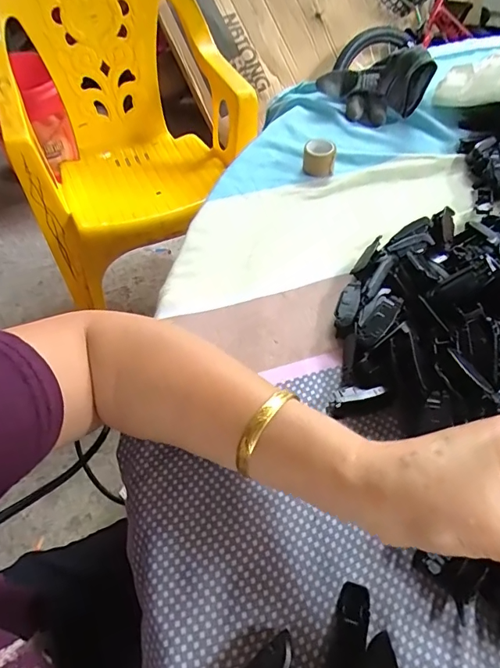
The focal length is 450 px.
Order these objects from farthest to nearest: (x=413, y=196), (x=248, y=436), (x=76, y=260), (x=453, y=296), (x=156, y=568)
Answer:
(x=76, y=260)
(x=413, y=196)
(x=453, y=296)
(x=156, y=568)
(x=248, y=436)

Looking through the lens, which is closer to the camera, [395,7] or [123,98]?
[123,98]

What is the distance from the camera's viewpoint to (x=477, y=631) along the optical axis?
9.82 inches

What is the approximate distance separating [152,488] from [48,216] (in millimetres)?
976

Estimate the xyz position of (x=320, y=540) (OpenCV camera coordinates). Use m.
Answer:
(0.043, 0.124, 0.275)

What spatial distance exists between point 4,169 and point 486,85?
197.9 centimetres

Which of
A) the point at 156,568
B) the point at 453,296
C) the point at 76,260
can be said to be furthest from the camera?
the point at 76,260

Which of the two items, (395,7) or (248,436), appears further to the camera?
(395,7)

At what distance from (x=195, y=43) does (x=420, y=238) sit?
40.26 inches

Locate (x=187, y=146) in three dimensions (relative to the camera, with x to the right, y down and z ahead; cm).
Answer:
(-18.6, -55.5, 134.8)

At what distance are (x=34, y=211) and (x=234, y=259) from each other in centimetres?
86.9

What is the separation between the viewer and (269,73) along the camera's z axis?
1.881 m

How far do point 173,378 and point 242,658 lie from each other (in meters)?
0.153

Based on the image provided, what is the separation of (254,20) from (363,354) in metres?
2.028

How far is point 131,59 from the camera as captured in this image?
129.0 centimetres

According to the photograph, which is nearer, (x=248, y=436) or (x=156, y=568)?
(x=248, y=436)

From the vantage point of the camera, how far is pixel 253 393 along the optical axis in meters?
0.265

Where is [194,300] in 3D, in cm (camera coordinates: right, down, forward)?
(-5.0, -3.0, 41.3)

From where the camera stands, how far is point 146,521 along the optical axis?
288mm

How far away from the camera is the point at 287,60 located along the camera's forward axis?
1.948 meters

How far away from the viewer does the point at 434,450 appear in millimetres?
199

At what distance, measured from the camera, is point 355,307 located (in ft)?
1.179

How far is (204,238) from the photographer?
1.461 ft
